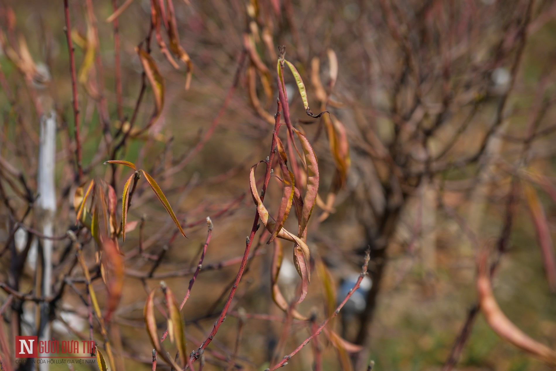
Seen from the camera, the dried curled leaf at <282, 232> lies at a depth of 0.612m.
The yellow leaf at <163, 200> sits 0.608m from the camera.
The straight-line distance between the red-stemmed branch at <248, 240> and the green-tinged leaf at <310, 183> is 0.093m.
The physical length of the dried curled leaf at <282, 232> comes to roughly 0.130m.
